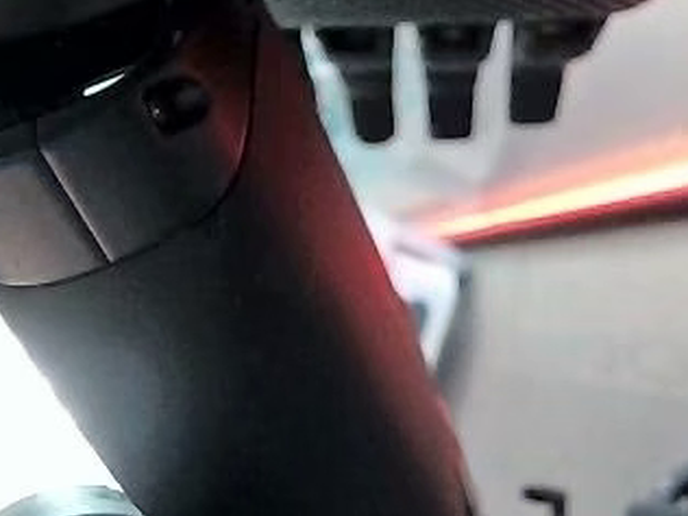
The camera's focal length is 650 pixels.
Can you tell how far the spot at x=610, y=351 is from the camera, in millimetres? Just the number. 1103
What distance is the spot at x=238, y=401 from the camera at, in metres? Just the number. 0.070
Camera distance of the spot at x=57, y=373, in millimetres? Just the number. 69
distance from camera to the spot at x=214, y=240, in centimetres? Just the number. 6.2
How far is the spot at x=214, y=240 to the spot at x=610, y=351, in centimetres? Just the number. 114.9
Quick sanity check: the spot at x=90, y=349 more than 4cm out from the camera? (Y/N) Y
